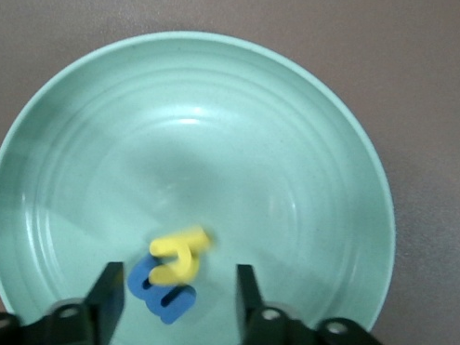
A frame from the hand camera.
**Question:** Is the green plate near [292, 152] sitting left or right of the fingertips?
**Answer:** Should be right.

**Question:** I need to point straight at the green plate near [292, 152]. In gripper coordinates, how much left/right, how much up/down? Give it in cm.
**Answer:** Move 5.6 centimetres right and 6.2 centimetres up.

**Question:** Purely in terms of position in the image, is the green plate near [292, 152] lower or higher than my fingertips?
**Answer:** The green plate near [292, 152] is higher in the image.

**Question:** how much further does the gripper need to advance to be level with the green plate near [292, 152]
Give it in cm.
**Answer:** Approx. 2.4 centimetres.

